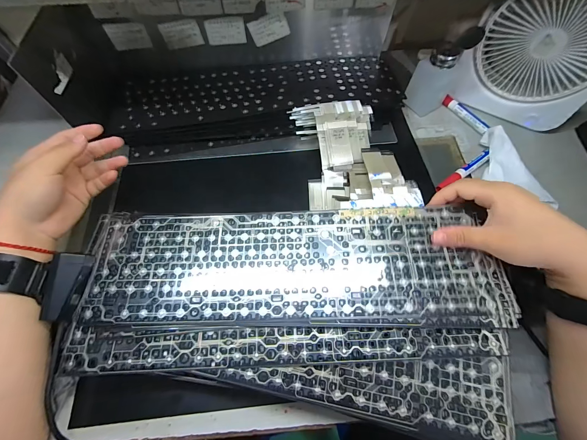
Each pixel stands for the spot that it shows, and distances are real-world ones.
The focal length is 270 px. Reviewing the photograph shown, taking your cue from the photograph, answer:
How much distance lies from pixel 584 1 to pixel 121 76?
65.7cm

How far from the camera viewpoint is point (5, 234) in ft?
0.909

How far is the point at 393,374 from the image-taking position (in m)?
0.261

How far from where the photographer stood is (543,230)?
247 millimetres

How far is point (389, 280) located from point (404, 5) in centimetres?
55.9

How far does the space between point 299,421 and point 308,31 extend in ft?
1.864

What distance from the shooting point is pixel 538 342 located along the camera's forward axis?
0.317 meters

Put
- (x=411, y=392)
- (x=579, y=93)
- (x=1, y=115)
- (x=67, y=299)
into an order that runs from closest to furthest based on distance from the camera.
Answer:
(x=411, y=392)
(x=67, y=299)
(x=579, y=93)
(x=1, y=115)

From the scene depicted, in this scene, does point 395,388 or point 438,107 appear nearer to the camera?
point 395,388

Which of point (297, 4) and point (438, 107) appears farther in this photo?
point (438, 107)

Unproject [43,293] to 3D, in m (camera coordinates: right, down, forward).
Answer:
(-0.256, 0.076, 0.281)

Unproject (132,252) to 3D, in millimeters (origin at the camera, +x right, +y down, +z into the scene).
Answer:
(-184, 37, 311)

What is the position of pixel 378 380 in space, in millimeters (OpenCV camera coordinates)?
(81, 153, 260)

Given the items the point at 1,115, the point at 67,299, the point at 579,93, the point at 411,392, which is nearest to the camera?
the point at 411,392

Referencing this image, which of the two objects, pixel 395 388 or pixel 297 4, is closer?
pixel 395 388

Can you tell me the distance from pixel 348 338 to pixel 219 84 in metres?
0.437

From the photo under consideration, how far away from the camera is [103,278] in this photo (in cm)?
29.9

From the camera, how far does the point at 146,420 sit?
289mm

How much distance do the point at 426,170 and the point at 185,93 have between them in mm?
415

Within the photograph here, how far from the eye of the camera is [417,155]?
44.9 centimetres

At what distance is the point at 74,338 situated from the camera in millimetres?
277

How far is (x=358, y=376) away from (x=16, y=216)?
37.7 cm

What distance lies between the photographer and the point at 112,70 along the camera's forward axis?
1.470ft
